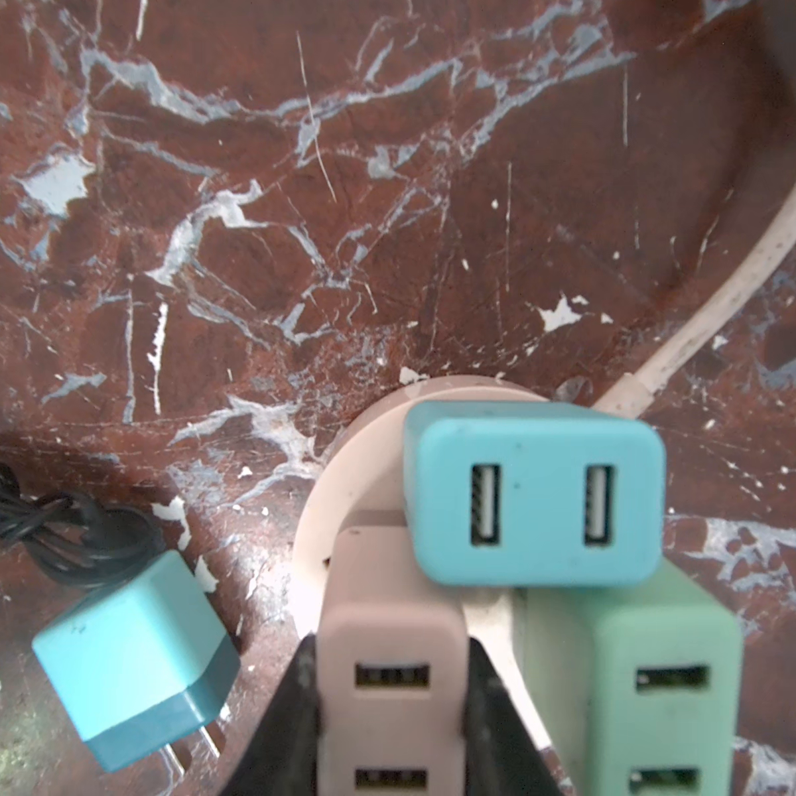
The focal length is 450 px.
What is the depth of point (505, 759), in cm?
6.3
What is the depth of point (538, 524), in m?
0.083
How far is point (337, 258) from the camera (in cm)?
13.9
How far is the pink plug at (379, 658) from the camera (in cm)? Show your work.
True size ≈ 2.7 cm
Edge pixels: (317, 658), (467, 658)
Size in the image = 467 - 317 = 150 px
Depth = focal length × true size / size in the image = 450 × 2.7 / 150 = 8.1 cm
